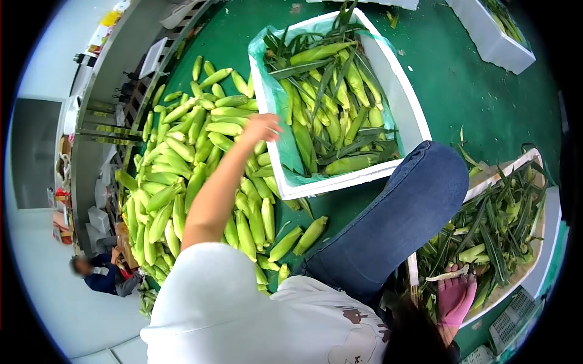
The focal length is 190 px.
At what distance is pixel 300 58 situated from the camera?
0.625 meters

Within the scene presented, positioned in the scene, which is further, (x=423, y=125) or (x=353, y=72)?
(x=353, y=72)

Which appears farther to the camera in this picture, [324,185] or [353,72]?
[353,72]

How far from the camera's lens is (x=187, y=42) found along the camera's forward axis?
3.935 feet

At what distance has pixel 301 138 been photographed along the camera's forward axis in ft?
2.220

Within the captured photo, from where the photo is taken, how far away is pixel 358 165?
2.062ft

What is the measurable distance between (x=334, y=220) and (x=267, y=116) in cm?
54.3

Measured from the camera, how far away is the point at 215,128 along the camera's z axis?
0.808m

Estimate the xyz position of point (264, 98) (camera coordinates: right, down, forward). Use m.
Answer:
(-0.076, -0.253, 0.544)

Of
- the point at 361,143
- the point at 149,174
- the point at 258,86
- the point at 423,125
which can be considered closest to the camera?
the point at 423,125

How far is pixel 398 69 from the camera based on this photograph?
1.298ft

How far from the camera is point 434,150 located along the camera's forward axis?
22.6cm

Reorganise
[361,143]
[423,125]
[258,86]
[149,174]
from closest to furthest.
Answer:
1. [423,125]
2. [258,86]
3. [361,143]
4. [149,174]

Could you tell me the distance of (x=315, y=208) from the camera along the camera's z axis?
0.810m

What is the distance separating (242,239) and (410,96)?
812mm

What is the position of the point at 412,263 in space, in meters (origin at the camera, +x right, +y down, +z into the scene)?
(0.296, 0.201, 0.340)

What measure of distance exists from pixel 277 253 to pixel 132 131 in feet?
5.597

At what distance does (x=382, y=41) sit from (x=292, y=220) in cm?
79.9

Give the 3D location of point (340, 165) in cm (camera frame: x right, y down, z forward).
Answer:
(18.6, -4.8, 65.7)

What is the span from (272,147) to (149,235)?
0.666 metres

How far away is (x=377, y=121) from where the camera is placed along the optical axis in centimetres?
63.9

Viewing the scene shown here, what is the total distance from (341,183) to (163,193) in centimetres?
64.9

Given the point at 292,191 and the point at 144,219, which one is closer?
the point at 292,191
